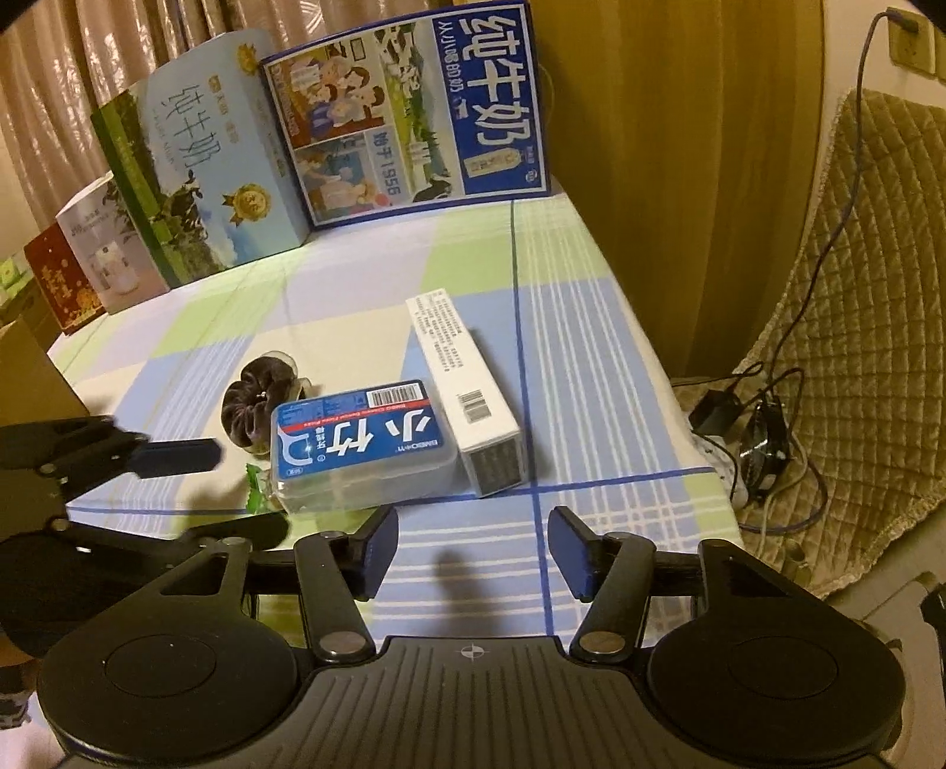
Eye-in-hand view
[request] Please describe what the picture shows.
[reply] A dark gripper is positioned in front of a table with a checked cloth, on which rest a plastic case with a blue label, a slim white box, a dark scrunchie and several larger cartons.
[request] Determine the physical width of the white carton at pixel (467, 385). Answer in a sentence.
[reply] A grasp on the white carton at pixel (467, 385) requires a jaw opening of about 2.8 centimeters.
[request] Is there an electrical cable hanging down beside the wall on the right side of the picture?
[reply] Yes, there is.
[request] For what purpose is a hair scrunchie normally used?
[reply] It is normally used to hold hair together, for example in a ponytail.
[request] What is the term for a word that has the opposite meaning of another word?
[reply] Such a word is called an antonym.
